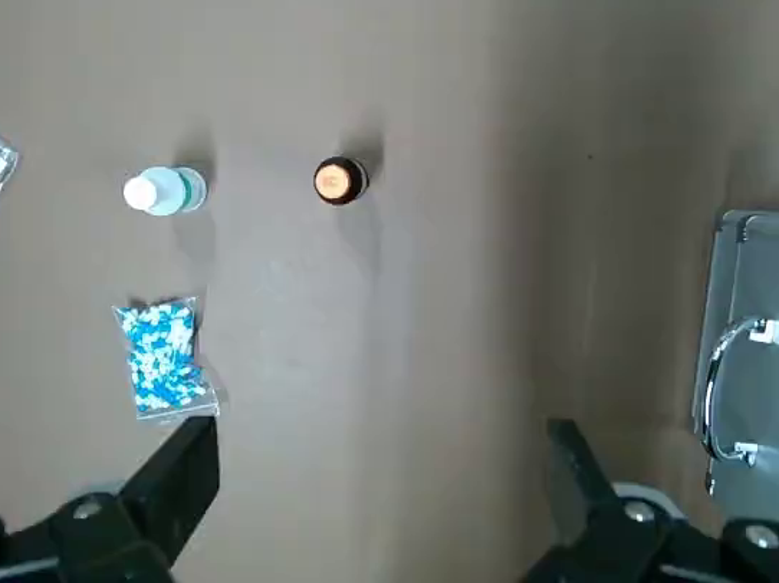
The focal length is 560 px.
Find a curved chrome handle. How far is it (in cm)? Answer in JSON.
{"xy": [739, 453], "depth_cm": 41.4}
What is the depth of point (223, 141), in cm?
57.7
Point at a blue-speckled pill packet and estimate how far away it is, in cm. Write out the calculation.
Pixel: (171, 388)
Edges: (129, 369), (193, 355)
Size in the image = sqrt((193 - 129)**2 + (369 - 355)**2) = 66 px
Physical size ~ 7.2 cm
Distance from the camera = focal length * physical size / size in the image = 560 * 7.2 / 66 = 61.1 cm
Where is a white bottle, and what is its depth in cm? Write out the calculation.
Pixel: (161, 191)
Edges: (165, 167), (165, 214)
Size in the image = 214 - 167 = 47 px
Physical size ~ 4.4 cm
Distance from the camera = focal length * physical size / size in the image = 560 * 4.4 / 47 = 52.4 cm
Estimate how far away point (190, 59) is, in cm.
56.6
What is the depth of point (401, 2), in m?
0.557
